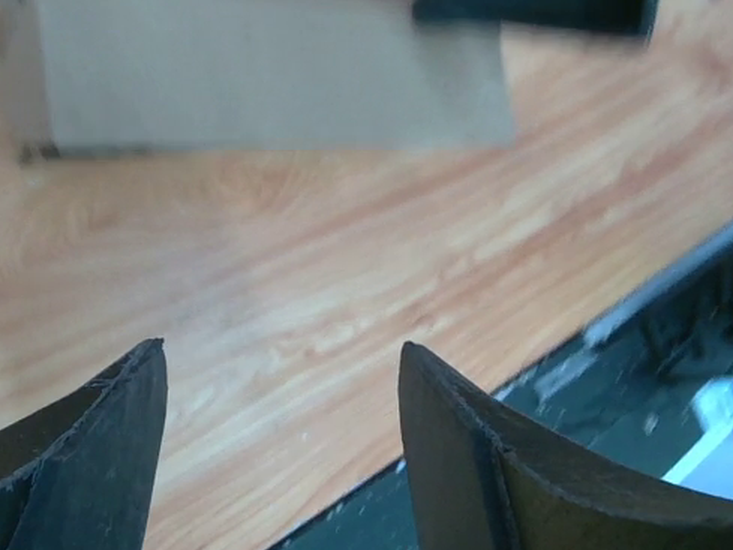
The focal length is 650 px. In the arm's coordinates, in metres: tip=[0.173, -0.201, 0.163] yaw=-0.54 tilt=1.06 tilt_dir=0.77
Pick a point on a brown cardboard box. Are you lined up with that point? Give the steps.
Brown cardboard box: pixel (207, 29)
Going straight down, the gripper lands at: (138, 347)
Offset right in the image: about -0.006 m, ignoring height (the point only appears right of the landing spot because of the viewpoint)
Offset up in the image: about 0.096 m
Image right, in the arm's axes = (cos(yaw), sin(yaw)) = (cos(-0.54), sin(-0.54)) = (0.858, -0.514)
Image up, in the arm's axes = (-sin(yaw), cos(yaw)) = (0.514, 0.858)
Move = offset right * image right + offset up * image up = -0.006 * (0.858, -0.514) + 0.096 * (0.514, 0.858) = (0.044, 0.085) m
New position = tip + move = (0.173, -0.201) + (0.044, 0.085) = (0.217, -0.116) m
Length of the move = sqrt(0.044^2 + 0.085^2) = 0.096 m
Lined up (within 0.02 m)? 0.096 >= 0.02, so no
